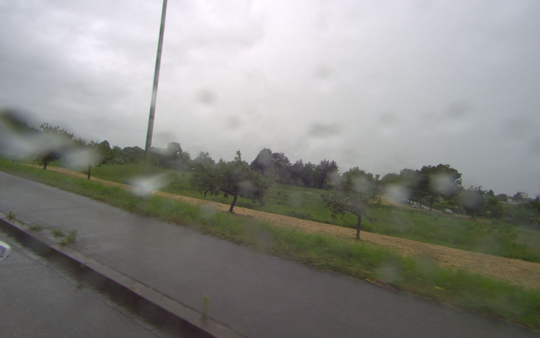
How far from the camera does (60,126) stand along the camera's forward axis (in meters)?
39.5

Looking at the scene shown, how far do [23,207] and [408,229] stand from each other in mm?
30295

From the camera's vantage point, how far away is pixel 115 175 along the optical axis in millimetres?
54732

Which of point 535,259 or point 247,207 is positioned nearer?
point 535,259

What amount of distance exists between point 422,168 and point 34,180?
268 ft

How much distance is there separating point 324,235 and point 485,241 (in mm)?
18991

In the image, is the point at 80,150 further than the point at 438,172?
No

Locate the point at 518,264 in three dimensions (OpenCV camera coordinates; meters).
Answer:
(16.17, 5.53, 18.12)

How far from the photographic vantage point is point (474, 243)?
24720mm

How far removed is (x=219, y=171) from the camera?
20.7m

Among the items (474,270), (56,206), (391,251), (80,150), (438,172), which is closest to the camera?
(56,206)

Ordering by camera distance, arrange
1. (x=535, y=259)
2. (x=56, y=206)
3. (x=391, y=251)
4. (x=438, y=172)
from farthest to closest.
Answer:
(x=438, y=172) > (x=535, y=259) > (x=391, y=251) > (x=56, y=206)

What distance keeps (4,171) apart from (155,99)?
9323 millimetres

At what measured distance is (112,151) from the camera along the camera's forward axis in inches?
1343

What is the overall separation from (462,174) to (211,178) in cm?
7333

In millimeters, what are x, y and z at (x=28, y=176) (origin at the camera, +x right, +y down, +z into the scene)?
(-9245, -8, 10588)

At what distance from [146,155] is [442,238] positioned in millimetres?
28264

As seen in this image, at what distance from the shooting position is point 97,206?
22.5ft

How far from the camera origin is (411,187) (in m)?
75.5

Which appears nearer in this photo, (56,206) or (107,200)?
(56,206)

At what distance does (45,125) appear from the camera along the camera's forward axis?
39.2 metres

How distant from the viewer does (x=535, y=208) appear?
75417 millimetres

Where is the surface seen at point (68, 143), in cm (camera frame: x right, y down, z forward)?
(-2831, -443, 3870)
